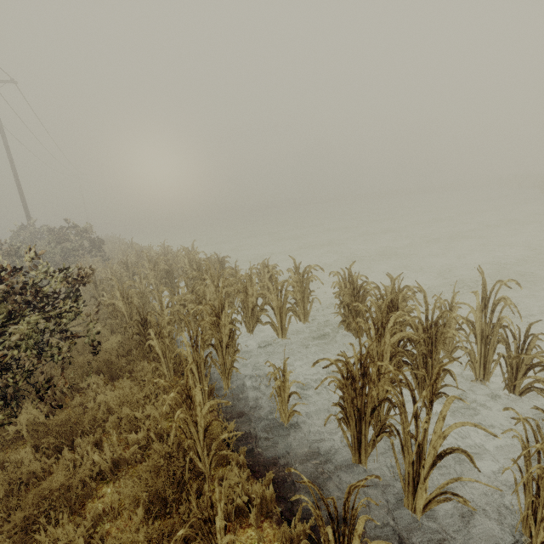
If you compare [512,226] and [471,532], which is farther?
[512,226]

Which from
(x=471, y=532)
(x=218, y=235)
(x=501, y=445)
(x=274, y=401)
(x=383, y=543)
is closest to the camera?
(x=383, y=543)

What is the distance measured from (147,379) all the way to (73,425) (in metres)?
1.19

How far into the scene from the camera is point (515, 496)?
2957 millimetres

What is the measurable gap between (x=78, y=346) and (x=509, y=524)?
781 centimetres

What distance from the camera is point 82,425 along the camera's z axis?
399 cm

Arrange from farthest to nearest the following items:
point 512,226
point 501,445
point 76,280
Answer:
point 512,226
point 76,280
point 501,445

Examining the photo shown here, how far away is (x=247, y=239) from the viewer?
25.7m

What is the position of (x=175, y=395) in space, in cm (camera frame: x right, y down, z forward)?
(-98, 125, 275)

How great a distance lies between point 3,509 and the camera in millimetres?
3111

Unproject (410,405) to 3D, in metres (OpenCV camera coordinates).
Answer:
(2.22, 2.14, 4.38)

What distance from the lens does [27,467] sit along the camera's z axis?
11.1ft

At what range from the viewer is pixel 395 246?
1530 cm

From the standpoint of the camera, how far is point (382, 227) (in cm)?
2272

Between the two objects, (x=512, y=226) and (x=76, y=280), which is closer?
(x=76, y=280)

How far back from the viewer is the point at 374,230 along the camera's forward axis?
21.5 m

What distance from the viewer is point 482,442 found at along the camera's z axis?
11.9 feet

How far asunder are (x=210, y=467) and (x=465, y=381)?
4.40 meters

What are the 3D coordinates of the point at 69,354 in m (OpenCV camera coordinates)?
(-3.48, 1.42, 4.68)

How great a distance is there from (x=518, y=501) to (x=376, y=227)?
22372 mm

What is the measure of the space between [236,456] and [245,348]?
10.5 feet

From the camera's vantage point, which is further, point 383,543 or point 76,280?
point 76,280

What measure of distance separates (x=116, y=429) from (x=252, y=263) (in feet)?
39.6
